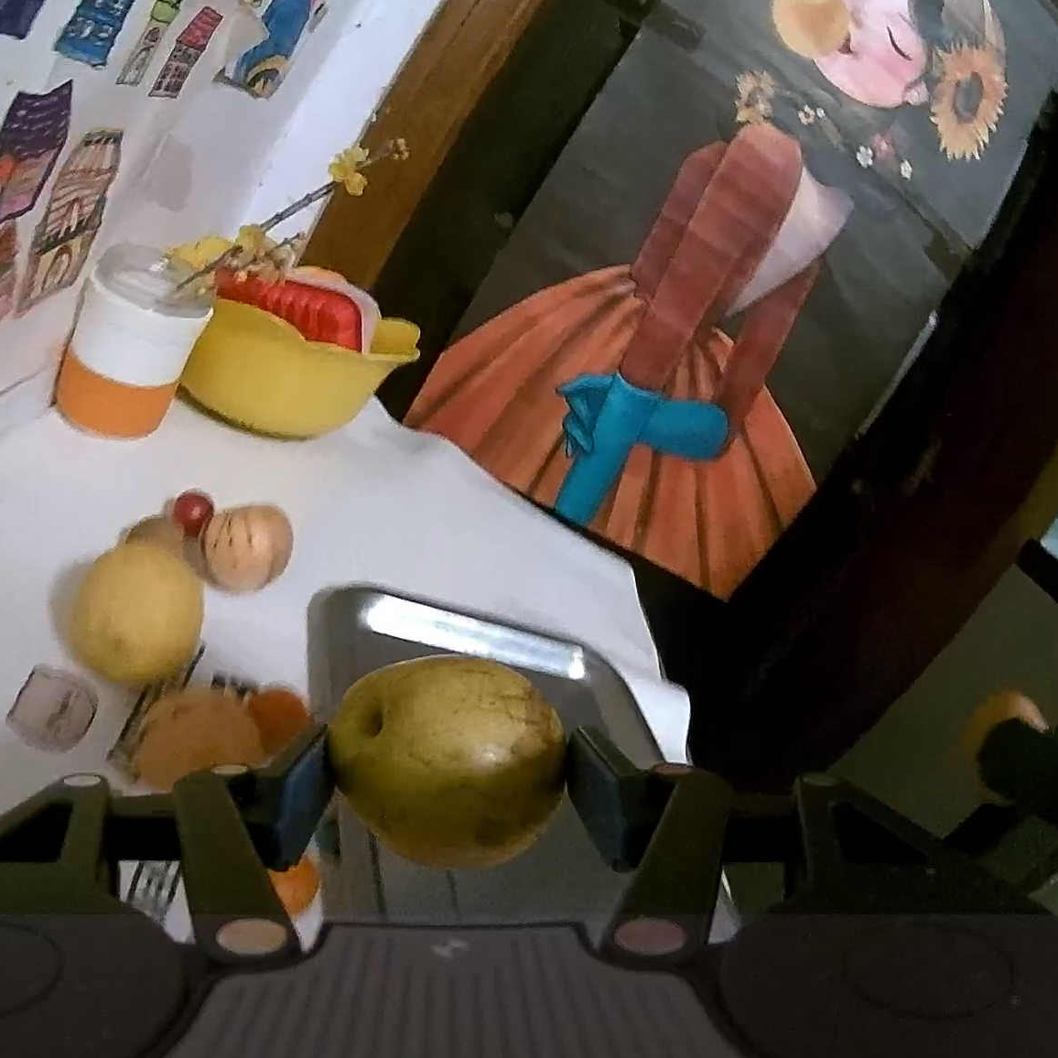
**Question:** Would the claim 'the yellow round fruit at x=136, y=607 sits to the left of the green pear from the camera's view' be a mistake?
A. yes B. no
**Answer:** B

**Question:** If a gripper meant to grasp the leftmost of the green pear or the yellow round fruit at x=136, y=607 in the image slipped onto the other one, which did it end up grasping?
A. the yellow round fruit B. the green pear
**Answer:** B

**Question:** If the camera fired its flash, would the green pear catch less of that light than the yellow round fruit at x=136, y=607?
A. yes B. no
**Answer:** B

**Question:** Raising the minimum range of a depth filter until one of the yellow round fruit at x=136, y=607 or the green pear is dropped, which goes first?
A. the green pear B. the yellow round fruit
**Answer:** A

